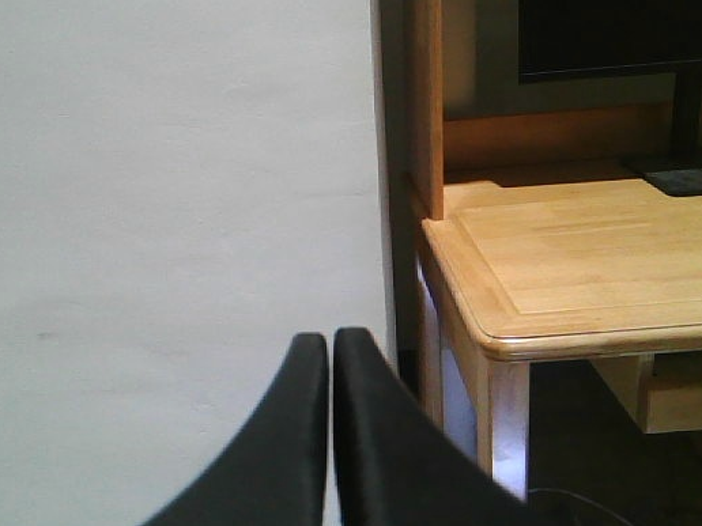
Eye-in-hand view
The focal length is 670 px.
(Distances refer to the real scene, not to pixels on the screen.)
Please estimate how far point (140,207) lies from point (90,504). No need to be exact. Reply in plain English.
I'd say 471 mm.

Please estimate how far point (22,468) lies from point (335,193). No need to be exact. Reply in plain English.
I'd say 599 mm.

Please estimate how far point (159,256) lies from point (80,249). No need to be exact. Reply in plain English.
I'd say 98 mm.

For this image, determine the depth of point (22,468). No need to be exact. Reply in plain English.
The camera is 975 mm from point (22,468).

Give me the depth of point (140,207). No need to be exact. Reply in plain English.
It's roughly 828 mm from the lens.

Relative to point (335,193), how far back does point (90,504) sit? No need to be exact. Reply in plain English.
I'd say 173 mm.

